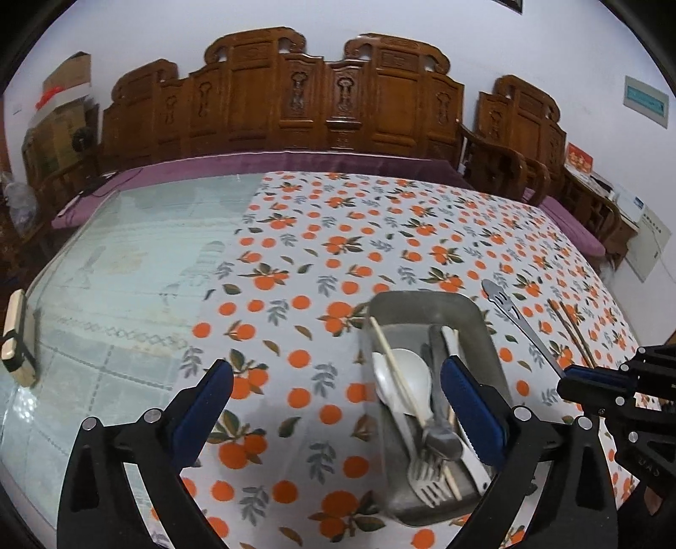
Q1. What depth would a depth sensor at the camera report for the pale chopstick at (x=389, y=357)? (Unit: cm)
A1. 22.0cm

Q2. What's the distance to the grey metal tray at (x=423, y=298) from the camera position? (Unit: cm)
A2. 26.0cm

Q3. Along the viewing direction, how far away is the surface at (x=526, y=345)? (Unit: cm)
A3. 27.3cm

